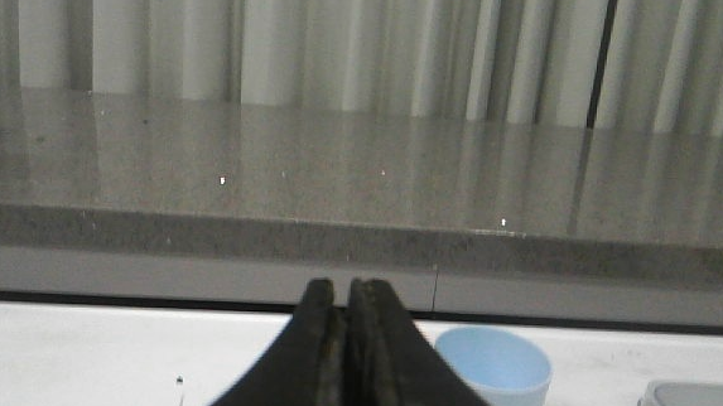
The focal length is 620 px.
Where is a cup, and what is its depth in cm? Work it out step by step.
Location: (496, 375)
Edge pixels: (456, 328), (544, 400)
Apparent span = √((544 − 456)² + (400 − 328)²) = 114 px
True span ≈ 7.6 cm
Depth = focal length × true span ÷ apparent span = 620 × 7.6 ÷ 114 = 41.3 cm
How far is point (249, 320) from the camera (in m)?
0.584
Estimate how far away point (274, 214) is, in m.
0.587
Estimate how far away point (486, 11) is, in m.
1.137
